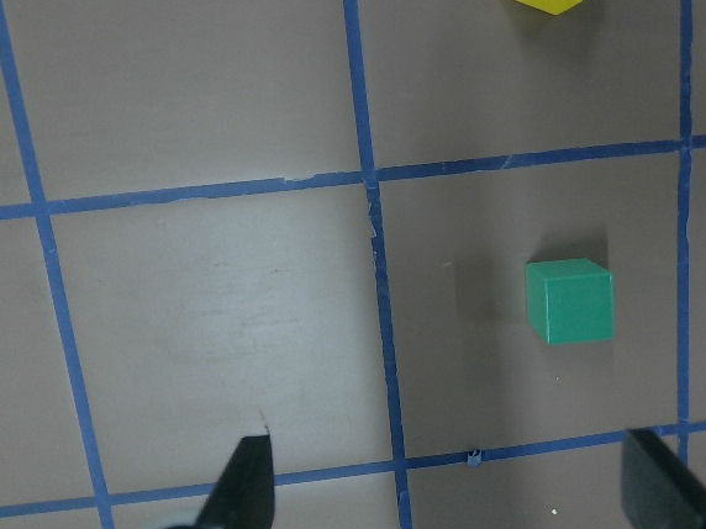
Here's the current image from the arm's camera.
the green block sideways correction ... 10.5 cm to the right
TCP to the green block along tool axis ... 24.1 cm
